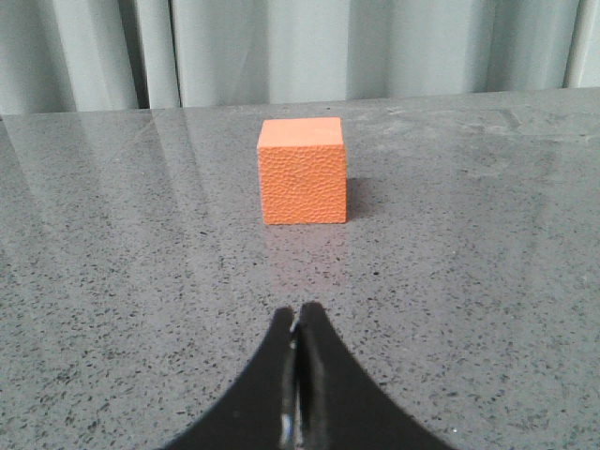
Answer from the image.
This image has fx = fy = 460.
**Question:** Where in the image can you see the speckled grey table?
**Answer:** [488, 282]

